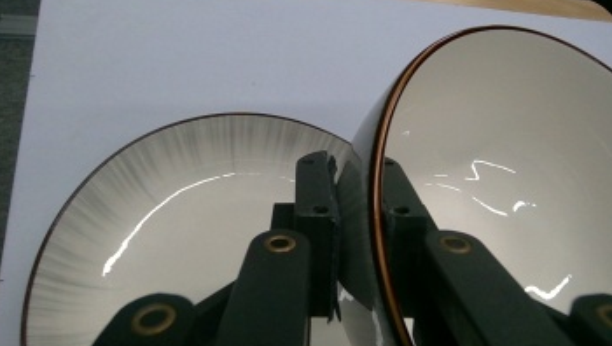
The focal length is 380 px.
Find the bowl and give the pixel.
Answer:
[528, 170]

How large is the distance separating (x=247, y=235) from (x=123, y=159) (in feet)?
0.232

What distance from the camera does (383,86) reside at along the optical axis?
31.0 centimetres

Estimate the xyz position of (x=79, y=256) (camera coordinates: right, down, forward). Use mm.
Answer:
(-95, 35, 159)

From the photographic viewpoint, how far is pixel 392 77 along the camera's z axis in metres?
0.320

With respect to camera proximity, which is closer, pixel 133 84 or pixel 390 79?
pixel 133 84

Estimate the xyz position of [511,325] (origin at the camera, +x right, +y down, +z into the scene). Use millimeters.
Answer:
(27, 20, 51)

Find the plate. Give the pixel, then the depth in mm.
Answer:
(179, 215), 193 mm

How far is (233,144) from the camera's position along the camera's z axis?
0.691 ft

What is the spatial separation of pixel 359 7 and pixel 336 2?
2.4cm

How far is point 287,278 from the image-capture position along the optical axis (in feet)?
0.200

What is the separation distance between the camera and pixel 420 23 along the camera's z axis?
38.6 centimetres

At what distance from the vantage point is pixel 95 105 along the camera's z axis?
0.223 m

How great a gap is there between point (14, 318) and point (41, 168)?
75 millimetres

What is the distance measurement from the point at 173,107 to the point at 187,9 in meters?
0.105

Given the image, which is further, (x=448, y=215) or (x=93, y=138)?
(x=93, y=138)

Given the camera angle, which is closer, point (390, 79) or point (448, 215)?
point (448, 215)

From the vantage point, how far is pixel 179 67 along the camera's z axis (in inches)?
10.18

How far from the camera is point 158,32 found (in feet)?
0.891
